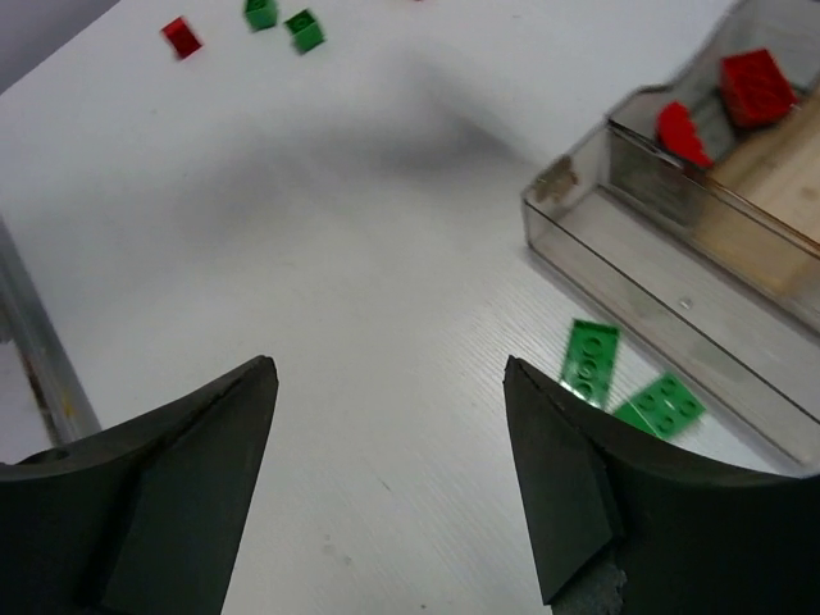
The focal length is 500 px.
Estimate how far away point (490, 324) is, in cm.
36.8
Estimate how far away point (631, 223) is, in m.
0.371
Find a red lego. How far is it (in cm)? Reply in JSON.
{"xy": [759, 96], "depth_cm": 35.4}
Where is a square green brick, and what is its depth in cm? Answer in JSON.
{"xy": [303, 26], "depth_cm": 53.2}
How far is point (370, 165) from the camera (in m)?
0.456
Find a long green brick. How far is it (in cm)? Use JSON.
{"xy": [593, 342], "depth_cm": 33.7}
